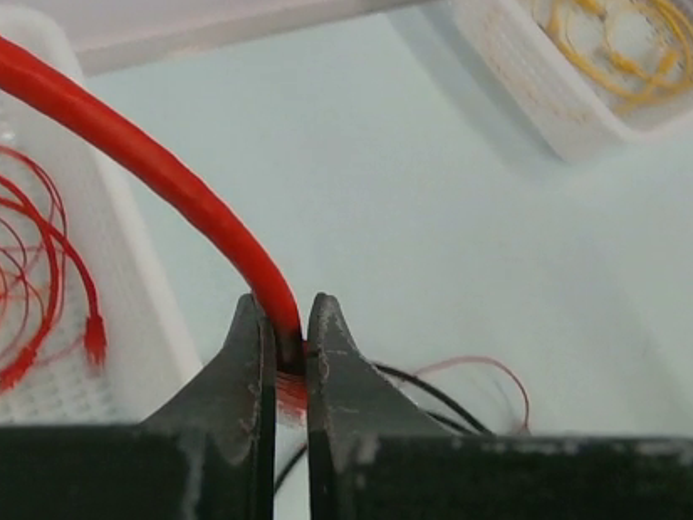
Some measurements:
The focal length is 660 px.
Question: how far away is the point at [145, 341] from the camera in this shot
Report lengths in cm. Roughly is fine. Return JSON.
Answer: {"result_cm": 40}

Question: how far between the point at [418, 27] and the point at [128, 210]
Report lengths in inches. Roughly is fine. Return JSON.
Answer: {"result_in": 16}

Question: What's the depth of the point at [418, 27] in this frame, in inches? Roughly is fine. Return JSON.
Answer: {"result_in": 26}

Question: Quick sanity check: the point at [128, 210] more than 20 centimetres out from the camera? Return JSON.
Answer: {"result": true}

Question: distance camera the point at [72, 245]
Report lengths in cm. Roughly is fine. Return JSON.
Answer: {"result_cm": 46}

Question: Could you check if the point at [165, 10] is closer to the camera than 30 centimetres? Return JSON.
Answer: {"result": false}

